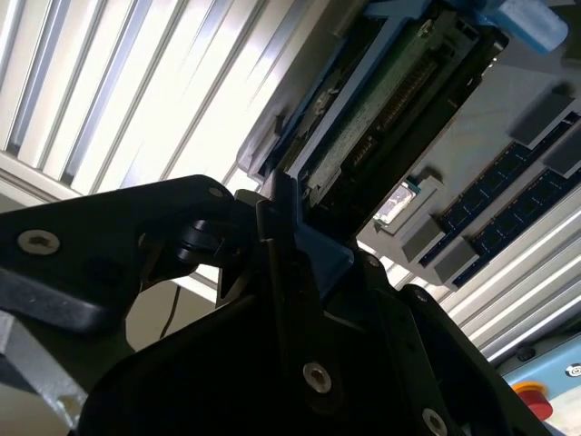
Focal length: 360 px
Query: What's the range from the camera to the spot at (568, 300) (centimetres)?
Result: 32.5 cm
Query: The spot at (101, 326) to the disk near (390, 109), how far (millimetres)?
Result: 103 mm
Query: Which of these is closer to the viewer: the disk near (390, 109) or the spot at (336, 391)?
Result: the spot at (336, 391)
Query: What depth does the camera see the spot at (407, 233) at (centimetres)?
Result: 27.7 cm
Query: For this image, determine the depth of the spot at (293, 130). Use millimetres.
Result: 221 mm
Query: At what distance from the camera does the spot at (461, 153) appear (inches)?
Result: 9.8 in
